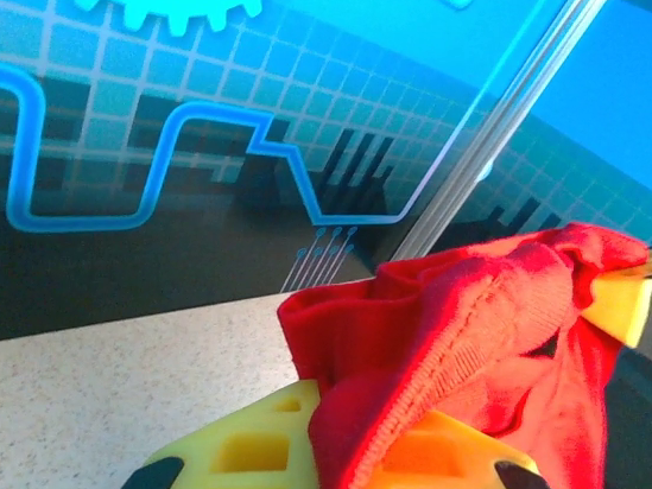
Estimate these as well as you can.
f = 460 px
Of the spot at pixel (165, 228) and the spot at pixel (567, 94), the camera is closer to the spot at pixel (165, 228).
The camera sees the spot at pixel (82, 185) at a depth of forty-two centimetres.
Relative to the spot at pixel (14, 425), the spot at pixel (621, 198) is further back by twenty-four centimetres.
The 3D distance between the spot at pixel (82, 185) and the spot at pixel (621, 198) comes to seventy centimetres.
The spot at pixel (296, 172) lies at a distance from the spot at pixel (165, 228) of about seventeen centimetres.
